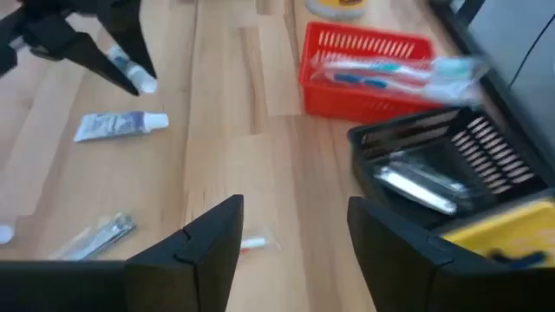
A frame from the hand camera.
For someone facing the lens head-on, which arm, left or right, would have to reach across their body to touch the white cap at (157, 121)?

left

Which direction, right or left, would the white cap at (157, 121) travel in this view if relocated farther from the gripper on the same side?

left

